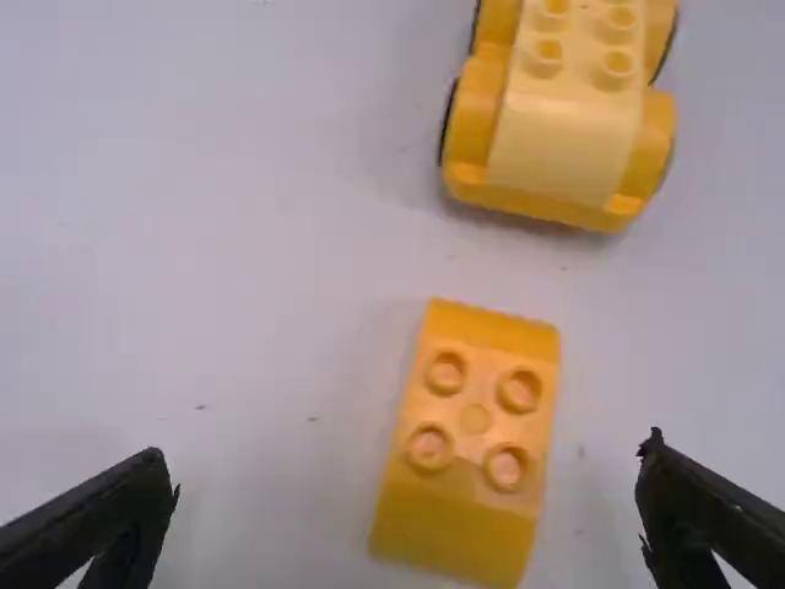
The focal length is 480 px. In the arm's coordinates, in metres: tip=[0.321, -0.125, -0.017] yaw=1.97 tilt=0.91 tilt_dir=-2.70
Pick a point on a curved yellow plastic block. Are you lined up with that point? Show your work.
Curved yellow plastic block: at (475, 461)
Where the gripper would land if lowered straight down: (405, 473)
Error right in the image ≈ 0.014 m
Error up in the image ≈ 0.002 m
Image right, in the arm's axes = (cos(yaw), sin(yaw)) = (cos(1.97), sin(1.97)) = (-0.389, 0.921)
Image up, in the arm's axes = (-sin(yaw), cos(yaw)) = (-0.921, -0.389)
Move = error right · image right + error up · image up = 0.014 · (-0.389, 0.921) + 0.002 · (-0.921, -0.389) = (-0.007, 0.012) m
Goal = tip + move = (0.321, -0.125) + (-0.007, 0.012) = (0.314, -0.113) m
Length of the move = √((-0.007)² + 0.012²) = 0.014 m
Lined up (within 0.02 m)? 0.014 < 0.02, so yes
